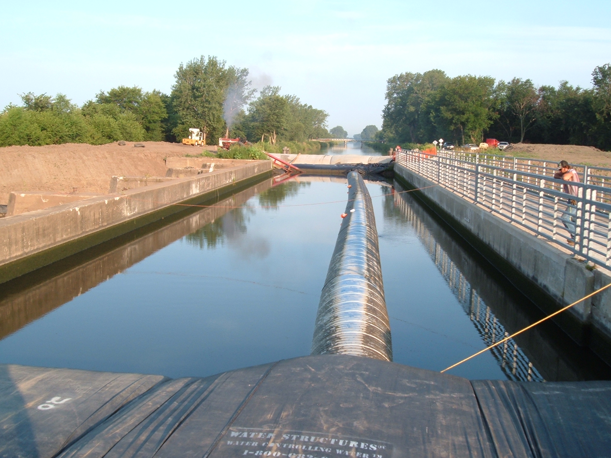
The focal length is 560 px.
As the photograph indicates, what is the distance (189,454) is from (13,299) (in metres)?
6.89

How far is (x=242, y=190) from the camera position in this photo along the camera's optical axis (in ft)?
86.5

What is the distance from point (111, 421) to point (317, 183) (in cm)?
2740

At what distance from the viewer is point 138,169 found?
3309cm

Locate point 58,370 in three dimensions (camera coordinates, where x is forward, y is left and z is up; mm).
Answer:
(4570, 2037, -1167)

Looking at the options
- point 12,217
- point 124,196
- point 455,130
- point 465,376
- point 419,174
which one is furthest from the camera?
point 455,130

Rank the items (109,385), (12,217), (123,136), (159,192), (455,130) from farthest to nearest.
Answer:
1. (455,130)
2. (123,136)
3. (159,192)
4. (12,217)
5. (109,385)

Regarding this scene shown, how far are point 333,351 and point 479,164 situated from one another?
436 inches

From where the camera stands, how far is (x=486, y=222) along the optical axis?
38.9 feet

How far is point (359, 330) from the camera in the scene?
5051mm

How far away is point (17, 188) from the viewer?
79.6 ft

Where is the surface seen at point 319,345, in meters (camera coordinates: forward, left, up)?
(5.14, -0.13, -1.08)

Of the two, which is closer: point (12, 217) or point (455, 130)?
point (12, 217)

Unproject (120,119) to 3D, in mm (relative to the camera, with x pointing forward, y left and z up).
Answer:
(53406, 17772, 10570)

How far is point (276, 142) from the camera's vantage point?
60281 mm

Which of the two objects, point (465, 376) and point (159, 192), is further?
point (159, 192)

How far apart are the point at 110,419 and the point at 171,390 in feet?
1.52

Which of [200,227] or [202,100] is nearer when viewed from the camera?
[200,227]

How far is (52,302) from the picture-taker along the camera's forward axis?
8.78 meters

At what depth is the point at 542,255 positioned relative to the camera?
8047 mm

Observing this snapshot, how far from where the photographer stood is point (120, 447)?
312cm

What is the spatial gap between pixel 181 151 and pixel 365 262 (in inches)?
1426

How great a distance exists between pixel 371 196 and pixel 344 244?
631 inches
